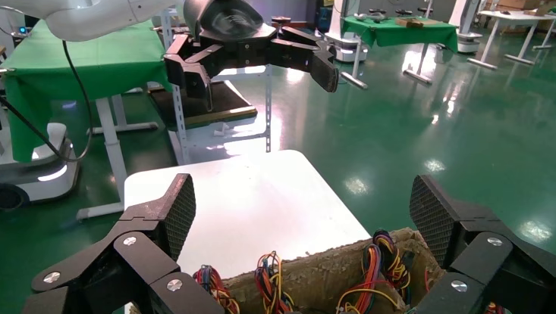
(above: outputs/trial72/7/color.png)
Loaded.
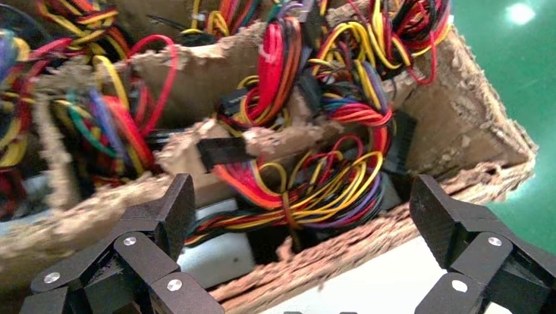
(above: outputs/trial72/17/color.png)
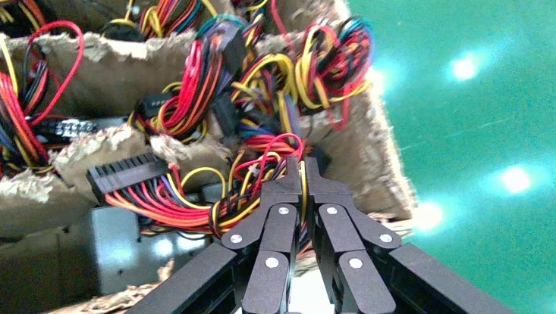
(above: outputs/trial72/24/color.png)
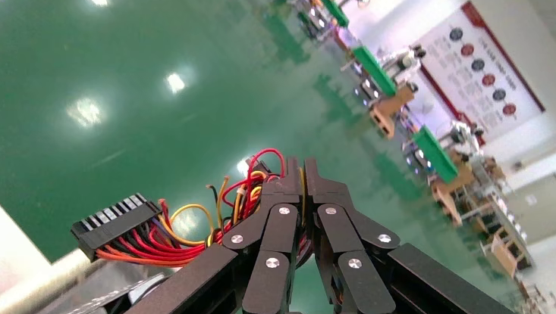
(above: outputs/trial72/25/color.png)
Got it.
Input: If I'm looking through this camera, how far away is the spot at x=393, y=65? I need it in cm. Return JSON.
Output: {"estimate_cm": 483.3}
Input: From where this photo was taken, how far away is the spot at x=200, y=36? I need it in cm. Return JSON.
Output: {"estimate_cm": 292.9}
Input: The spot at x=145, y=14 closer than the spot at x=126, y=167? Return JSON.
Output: {"estimate": false}
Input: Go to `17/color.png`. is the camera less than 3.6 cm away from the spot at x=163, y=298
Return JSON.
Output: {"estimate": false}
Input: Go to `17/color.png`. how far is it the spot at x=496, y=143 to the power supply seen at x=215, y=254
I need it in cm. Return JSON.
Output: {"estimate_cm": 19.2}
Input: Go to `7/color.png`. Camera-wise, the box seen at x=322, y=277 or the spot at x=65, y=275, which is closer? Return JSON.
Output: {"estimate": "spot at x=65, y=275"}
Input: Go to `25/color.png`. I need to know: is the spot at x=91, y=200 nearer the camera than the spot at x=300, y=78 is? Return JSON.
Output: {"estimate": true}
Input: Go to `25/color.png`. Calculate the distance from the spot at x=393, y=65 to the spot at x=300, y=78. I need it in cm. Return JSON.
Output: {"estimate_cm": 168.3}
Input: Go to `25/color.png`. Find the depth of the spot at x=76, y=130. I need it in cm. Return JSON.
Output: {"estimate_cm": 162.1}
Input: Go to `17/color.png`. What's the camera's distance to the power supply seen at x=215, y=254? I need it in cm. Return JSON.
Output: {"estimate_cm": 22.3}
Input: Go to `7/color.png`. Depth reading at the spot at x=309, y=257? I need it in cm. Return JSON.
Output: {"estimate_cm": 41.0}
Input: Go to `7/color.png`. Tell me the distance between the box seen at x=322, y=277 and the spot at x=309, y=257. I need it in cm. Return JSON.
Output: {"estimate_cm": 3.3}
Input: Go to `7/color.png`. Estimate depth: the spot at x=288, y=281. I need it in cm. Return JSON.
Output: {"estimate_cm": 40.8}
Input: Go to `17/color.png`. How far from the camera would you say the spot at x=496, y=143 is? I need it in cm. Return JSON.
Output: {"estimate_cm": 20.0}
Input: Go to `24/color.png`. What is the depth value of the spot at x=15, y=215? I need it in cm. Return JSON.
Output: {"estimate_cm": 18.1}
